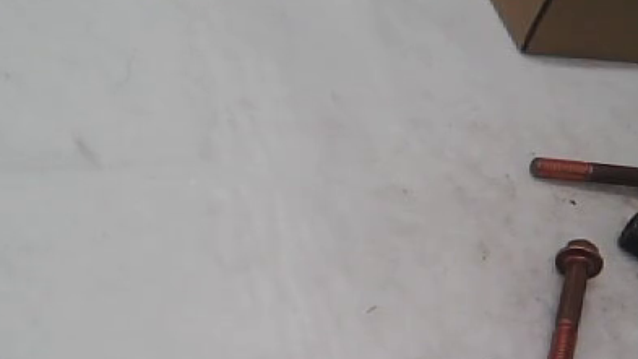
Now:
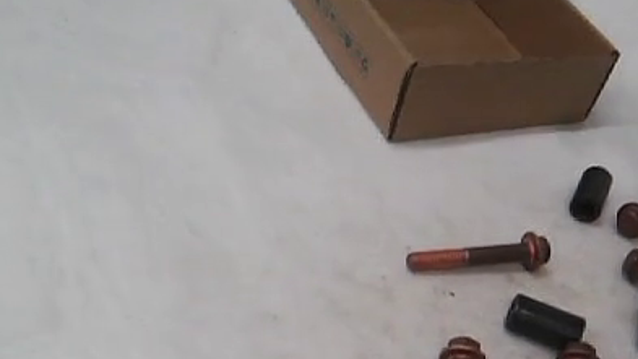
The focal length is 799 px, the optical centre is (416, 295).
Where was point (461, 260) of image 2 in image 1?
[583, 174]
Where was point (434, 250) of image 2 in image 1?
[559, 159]
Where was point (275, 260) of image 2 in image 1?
[408, 140]
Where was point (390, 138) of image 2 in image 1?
[523, 49]
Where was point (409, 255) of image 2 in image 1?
[535, 160]
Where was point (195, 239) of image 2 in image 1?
[336, 107]
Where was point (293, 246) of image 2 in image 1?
[426, 130]
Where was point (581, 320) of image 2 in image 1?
out of view
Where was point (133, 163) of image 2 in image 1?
[283, 26]
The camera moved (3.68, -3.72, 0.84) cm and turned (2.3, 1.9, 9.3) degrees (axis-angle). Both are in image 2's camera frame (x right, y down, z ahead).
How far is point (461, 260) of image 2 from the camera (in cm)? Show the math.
Same point in image 1: (583, 174)
Lens distortion: small
With the camera's turn undone = (583, 174) rotated by (-2.3, -1.9, -9.3) degrees = (536, 184)
Shift in y = 184 - 260 = -76 px
Pixels from centre = 184 - 295 = -111 px
Depth = (focal length · move down - pixels from centre · move ahead) / shift = (799 · (-3.72) - (-111) · 0.84) / (-76) = (-2972.28 - (-93.24)) / (-76) = -2879.04 / (-76) = 37.9 cm
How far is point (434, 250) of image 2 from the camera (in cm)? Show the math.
Same point in image 1: (559, 159)
Lens distortion: small
With the camera's turn undone = (559, 159) rotated by (-2.3, -1.9, -9.3) degrees = (510, 173)
Shift in y = 173 - 250 = -77 px
Pixels from centre = 173 - 295 = -122 px
Depth = (focal length · move down - pixels from centre · move ahead) / shift = (799 · (-3.72) - (-122) · 0.84) / (-77) = (-2972.28 - (-102.48)) / (-77) = -2869.8 / (-77) = 37.3 cm
